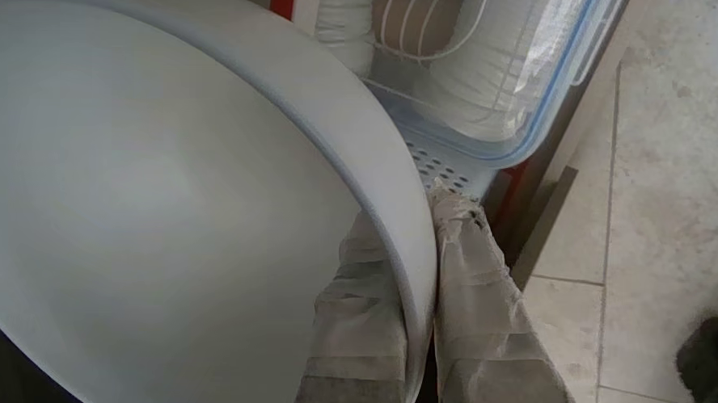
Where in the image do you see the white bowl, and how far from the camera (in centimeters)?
(120, 209), 17.4 centimeters

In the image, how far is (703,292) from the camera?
25.30 inches

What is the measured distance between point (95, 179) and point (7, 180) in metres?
0.02

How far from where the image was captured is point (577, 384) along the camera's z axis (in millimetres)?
796

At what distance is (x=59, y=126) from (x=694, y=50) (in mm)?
611

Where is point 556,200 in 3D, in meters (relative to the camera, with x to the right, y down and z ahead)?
(0.201, -0.001, 0.526)

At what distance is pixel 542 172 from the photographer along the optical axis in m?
0.58

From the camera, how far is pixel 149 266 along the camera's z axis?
179 mm

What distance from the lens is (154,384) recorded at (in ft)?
0.57

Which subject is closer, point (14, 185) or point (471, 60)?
point (14, 185)

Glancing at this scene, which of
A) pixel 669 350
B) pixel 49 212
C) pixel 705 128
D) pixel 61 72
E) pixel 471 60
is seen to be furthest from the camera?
pixel 669 350

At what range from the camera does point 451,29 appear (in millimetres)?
372

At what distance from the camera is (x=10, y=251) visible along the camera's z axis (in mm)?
159

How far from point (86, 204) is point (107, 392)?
0.202 ft

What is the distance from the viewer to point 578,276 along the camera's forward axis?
28.56 inches

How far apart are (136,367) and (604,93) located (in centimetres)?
60.1

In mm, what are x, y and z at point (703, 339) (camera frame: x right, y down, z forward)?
(402, 161, 585)

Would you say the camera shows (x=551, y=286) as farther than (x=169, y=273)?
Yes
